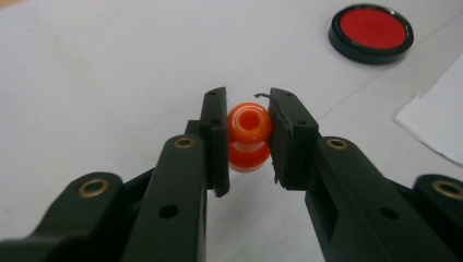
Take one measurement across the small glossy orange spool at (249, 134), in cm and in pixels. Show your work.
Actual size: about 3.2 cm
Edge pixels: (249, 103), (249, 171)
Size in the image = 171 - 103 = 68 px
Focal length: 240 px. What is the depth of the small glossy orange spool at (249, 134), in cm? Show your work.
Depth = focal length * actual size / size in the image = 240 * 3.2 / 68 = 11.3 cm
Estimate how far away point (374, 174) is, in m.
0.064
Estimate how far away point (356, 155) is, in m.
0.072
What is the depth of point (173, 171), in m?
0.065
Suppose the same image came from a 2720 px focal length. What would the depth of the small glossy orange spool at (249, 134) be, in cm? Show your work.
Depth = focal length * actual size / size in the image = 2720 * 3.2 / 68 = 128.0 cm
